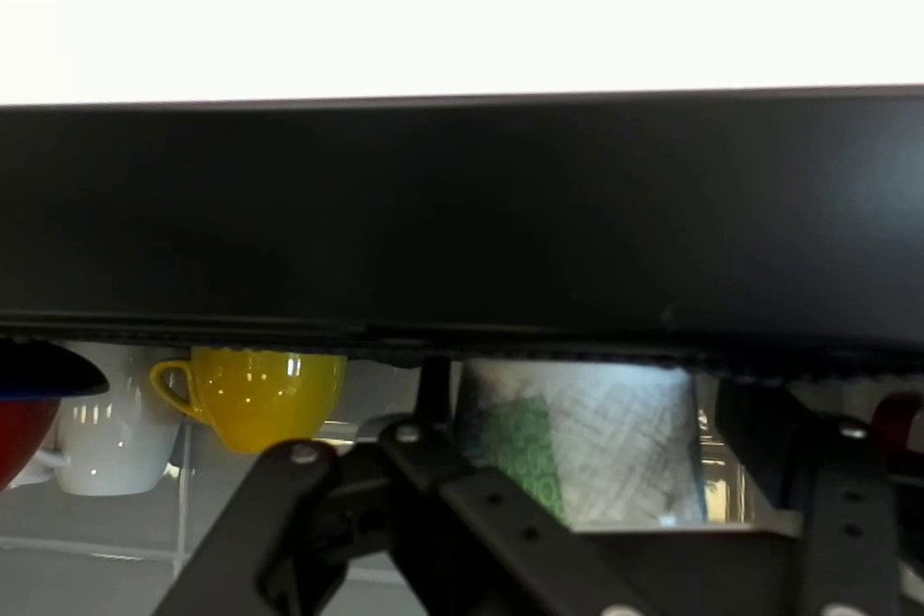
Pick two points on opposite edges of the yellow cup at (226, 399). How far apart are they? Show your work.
Real size ≈ 10.9 cm
Edge pixels: (158, 396), (335, 406)
Apparent size = √((335 − 158)² + (406 − 396)²) = 177 px
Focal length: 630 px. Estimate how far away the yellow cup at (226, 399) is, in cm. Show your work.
Depth = focal length × real size / apparent size = 630 × 10.9 / 177 = 38.8 cm
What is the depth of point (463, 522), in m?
0.089
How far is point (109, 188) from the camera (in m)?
0.138
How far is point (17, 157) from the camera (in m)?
0.141
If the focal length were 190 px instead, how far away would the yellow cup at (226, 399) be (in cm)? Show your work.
Depth = focal length × real size / apparent size = 190 × 10.9 / 177 = 11.7 cm
